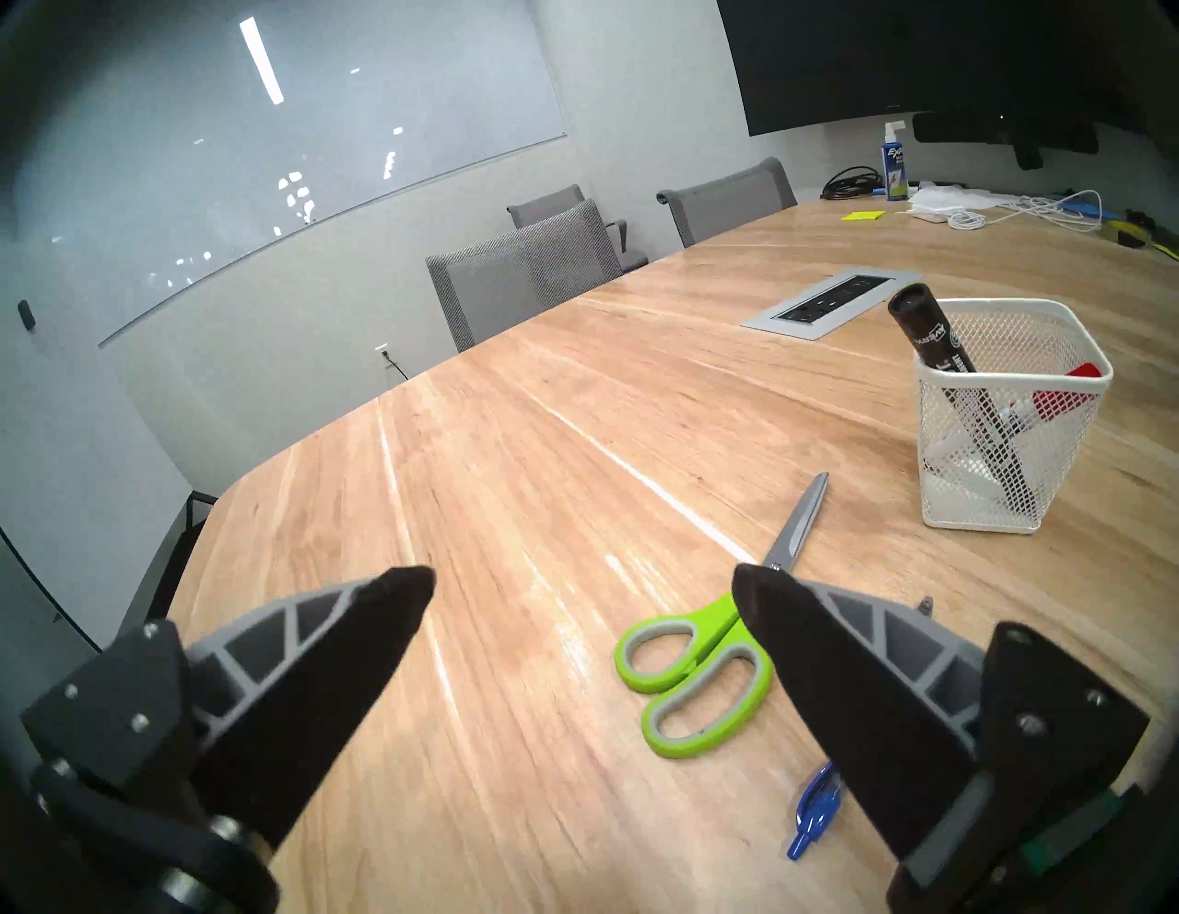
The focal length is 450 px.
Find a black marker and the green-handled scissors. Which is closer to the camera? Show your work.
Black marker: pixel (914, 309), depth ≈ 17.4 cm
Green-handled scissors: pixel (722, 639), depth ≈ 22.4 cm
Comparison: 17.4 < 22.4
Closer: black marker
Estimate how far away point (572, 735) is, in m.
0.217
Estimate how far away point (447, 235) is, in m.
2.308
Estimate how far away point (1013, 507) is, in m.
0.211
